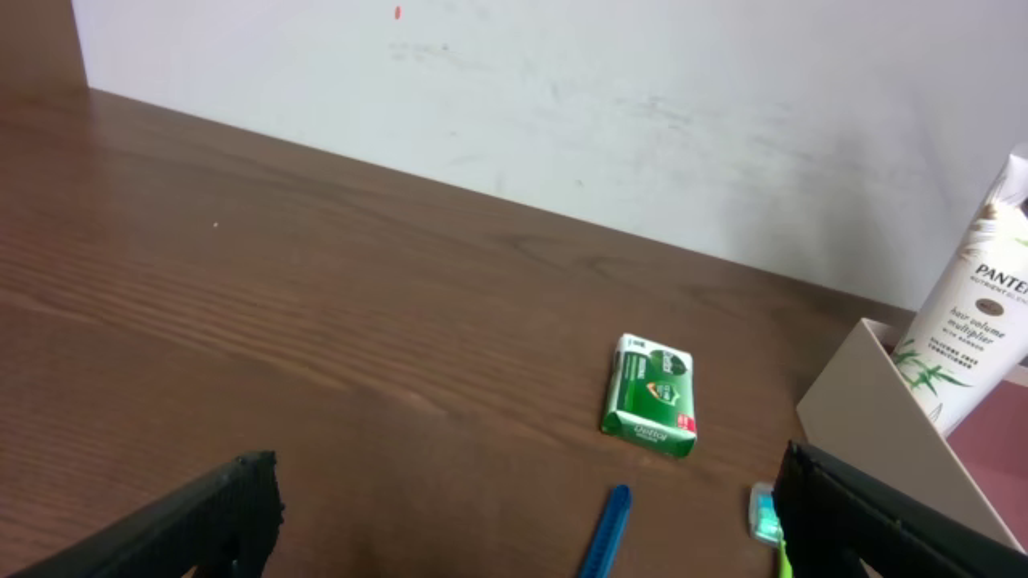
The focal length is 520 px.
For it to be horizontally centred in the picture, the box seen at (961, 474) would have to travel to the left.
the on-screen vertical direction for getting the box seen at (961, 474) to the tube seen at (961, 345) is up
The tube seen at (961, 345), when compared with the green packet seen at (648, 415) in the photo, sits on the right.
